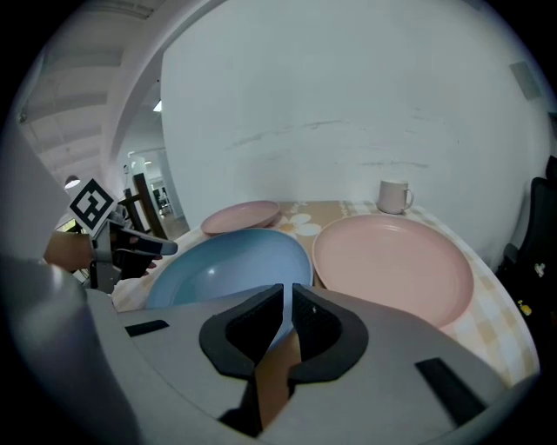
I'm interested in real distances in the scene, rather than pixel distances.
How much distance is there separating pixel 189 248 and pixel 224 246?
165 millimetres

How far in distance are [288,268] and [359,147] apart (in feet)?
1.497

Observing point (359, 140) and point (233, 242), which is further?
point (359, 140)

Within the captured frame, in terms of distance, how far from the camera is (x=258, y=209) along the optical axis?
469 mm

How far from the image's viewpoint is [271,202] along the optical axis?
0.451 meters

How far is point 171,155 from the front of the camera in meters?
0.682

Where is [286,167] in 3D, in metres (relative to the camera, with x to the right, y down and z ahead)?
(0.012, -0.211, 0.497)

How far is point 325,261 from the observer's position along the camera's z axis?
0.688 feet

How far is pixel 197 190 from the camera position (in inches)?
28.38

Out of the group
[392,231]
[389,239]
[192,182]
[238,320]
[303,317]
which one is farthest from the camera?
[192,182]

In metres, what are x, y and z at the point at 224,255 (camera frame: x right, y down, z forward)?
(-0.106, 0.063, 0.223)

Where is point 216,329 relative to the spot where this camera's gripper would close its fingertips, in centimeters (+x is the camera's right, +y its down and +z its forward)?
(-2.4, -0.2, -6.0)

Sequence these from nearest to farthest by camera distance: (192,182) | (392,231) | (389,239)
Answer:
(389,239)
(392,231)
(192,182)

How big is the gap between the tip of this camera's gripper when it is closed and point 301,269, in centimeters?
7.0

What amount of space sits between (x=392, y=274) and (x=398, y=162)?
0.419 metres

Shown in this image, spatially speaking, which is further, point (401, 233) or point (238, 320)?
point (401, 233)

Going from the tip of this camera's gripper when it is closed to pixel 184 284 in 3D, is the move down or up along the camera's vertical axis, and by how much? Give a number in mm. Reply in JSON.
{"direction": "down", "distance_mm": 49}

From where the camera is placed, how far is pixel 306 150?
1.466 feet

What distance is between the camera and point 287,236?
205mm

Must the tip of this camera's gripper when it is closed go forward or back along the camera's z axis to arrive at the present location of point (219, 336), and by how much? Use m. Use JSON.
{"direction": "back", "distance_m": 0.064}

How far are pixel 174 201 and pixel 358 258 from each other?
5.127 meters

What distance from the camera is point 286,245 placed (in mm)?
203

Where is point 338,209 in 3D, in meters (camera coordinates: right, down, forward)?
(0.178, -0.038, 0.404)

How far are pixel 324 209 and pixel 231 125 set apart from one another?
53.5 cm

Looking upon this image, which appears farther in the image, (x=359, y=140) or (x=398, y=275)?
(x=359, y=140)

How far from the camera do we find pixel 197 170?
0.656 m

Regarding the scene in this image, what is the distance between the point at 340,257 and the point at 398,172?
416mm
